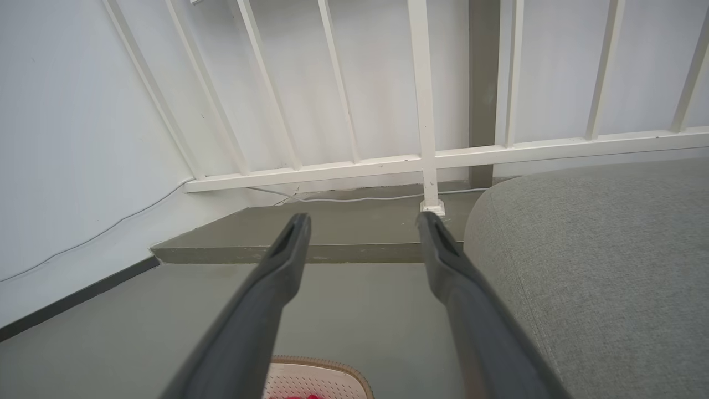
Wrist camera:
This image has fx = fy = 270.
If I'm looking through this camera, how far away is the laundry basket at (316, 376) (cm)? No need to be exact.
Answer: about 45 cm
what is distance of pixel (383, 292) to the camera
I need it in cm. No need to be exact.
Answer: about 70 cm
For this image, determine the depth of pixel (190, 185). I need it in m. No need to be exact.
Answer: about 0.95 m
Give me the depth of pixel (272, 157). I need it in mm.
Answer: about 1104 mm
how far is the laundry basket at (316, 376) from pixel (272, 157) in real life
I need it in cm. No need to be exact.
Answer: about 85 cm
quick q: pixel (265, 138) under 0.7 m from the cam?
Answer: no
